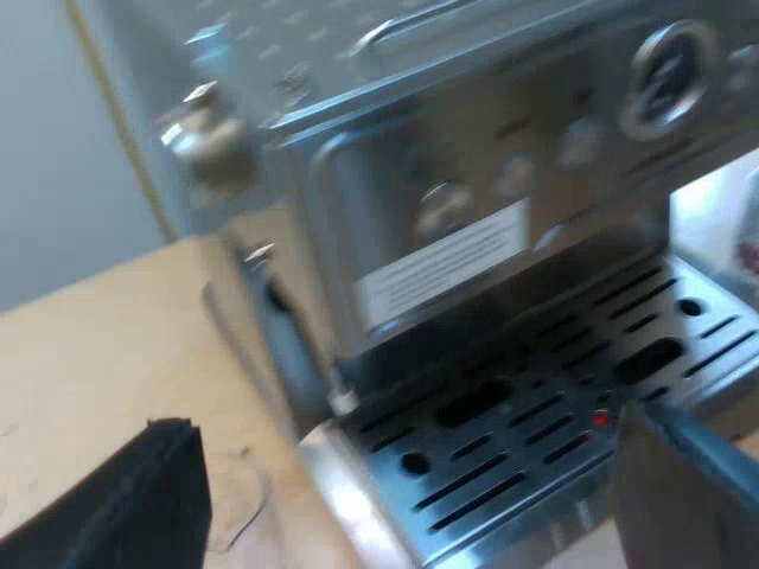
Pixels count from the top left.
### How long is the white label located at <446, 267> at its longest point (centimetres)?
7.3

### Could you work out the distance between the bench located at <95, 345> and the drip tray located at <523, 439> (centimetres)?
37.2

